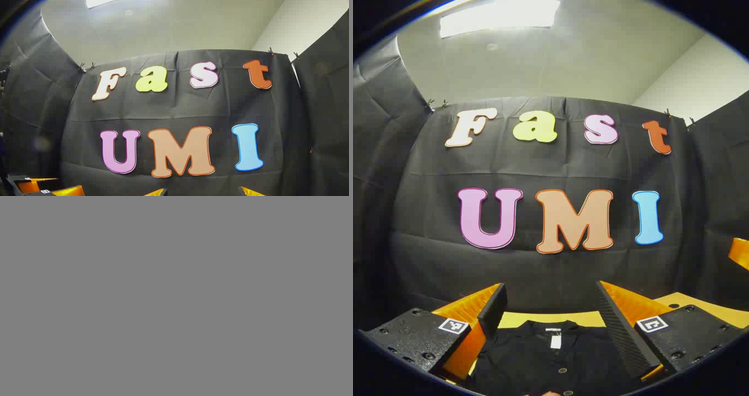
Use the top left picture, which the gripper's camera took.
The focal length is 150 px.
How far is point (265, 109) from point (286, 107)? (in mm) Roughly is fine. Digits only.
161

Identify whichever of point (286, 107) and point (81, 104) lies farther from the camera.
point (81, 104)

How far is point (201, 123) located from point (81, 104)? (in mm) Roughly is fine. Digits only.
1011

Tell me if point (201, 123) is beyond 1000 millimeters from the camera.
no

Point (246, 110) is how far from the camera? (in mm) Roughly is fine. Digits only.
815

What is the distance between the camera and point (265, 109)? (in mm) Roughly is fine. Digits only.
801

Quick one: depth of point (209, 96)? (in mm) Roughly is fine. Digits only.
900

